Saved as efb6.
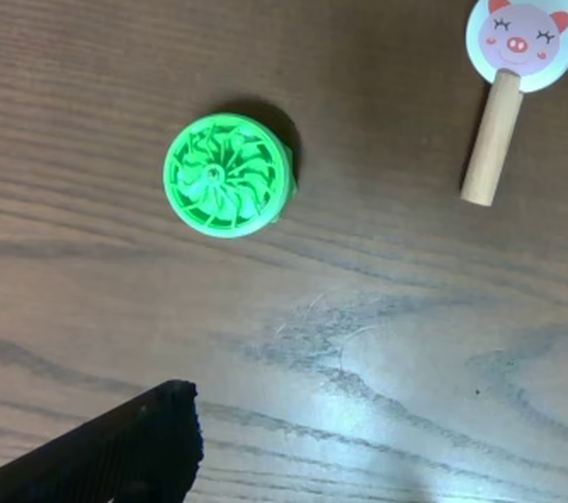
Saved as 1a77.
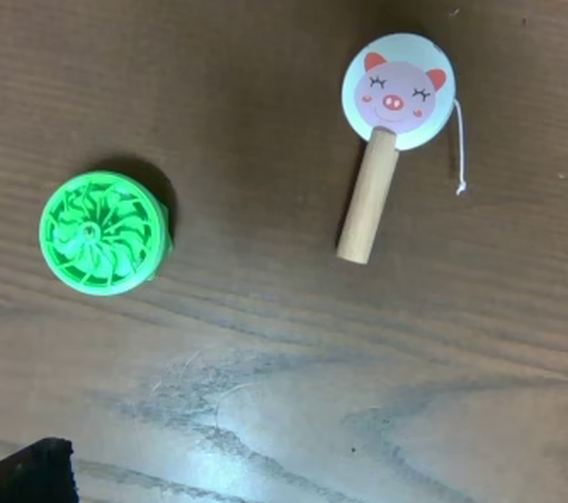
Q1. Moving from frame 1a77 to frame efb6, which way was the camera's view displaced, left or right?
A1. Left

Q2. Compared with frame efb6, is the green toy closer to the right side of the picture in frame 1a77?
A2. No

